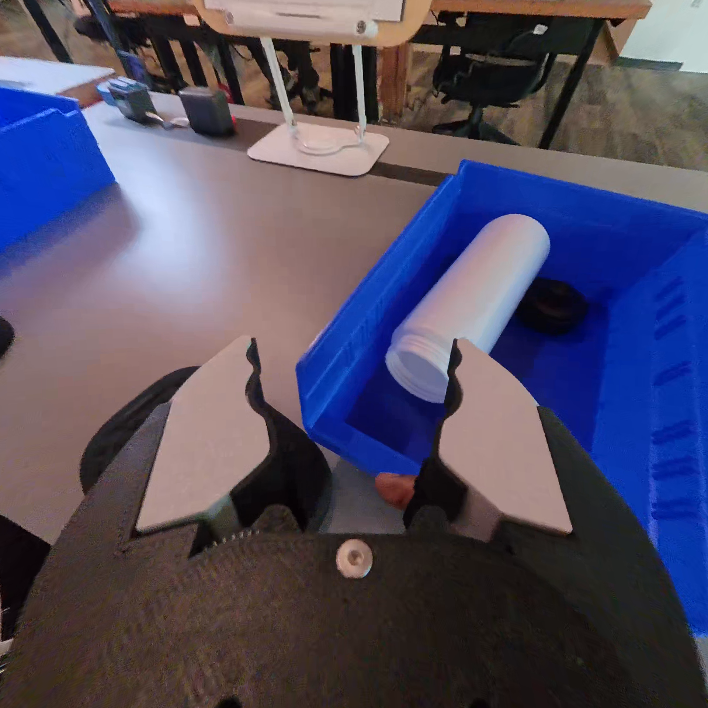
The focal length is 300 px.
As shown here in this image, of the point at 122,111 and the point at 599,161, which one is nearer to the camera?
the point at 599,161

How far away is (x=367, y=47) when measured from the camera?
1.59m

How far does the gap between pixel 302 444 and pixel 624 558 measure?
19.4cm

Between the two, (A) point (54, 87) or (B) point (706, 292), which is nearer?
(B) point (706, 292)

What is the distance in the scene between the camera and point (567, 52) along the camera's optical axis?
115.6cm

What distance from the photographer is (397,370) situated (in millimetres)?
237

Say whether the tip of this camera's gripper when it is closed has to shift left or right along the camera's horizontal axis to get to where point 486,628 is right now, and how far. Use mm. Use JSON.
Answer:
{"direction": "right", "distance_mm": 21}

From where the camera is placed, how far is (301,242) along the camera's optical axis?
1.276 ft

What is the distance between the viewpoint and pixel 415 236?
24.7cm

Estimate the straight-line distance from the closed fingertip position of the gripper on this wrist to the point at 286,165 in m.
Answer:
0.49

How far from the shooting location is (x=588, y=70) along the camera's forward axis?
9.752ft

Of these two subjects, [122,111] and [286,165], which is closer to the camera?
[286,165]

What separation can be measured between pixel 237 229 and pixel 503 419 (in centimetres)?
42.5

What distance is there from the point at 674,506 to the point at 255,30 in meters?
0.65

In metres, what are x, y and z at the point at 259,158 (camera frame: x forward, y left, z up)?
(0.514, 0.164, 0.338)

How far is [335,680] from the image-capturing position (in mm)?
38

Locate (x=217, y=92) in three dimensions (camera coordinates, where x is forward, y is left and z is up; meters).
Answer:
(0.540, 0.248, 0.475)

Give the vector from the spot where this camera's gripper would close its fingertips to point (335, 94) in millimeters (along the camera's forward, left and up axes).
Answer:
(1667, 110, 1576)

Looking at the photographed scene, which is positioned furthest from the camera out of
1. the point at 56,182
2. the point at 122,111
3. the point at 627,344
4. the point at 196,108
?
the point at 122,111

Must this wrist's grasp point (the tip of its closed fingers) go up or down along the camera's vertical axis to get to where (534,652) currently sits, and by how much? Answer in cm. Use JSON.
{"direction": "down", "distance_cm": 4.9}

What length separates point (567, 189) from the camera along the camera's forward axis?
0.881 ft

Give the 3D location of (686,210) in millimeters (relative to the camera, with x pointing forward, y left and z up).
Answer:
(243, -271, 117)

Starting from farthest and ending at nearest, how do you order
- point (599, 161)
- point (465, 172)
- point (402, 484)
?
point (599, 161)
point (465, 172)
point (402, 484)

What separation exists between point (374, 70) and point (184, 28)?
104.7 centimetres

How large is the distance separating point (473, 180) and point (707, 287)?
0.662 ft

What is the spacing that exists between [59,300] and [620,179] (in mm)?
796

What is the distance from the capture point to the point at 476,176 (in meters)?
0.29
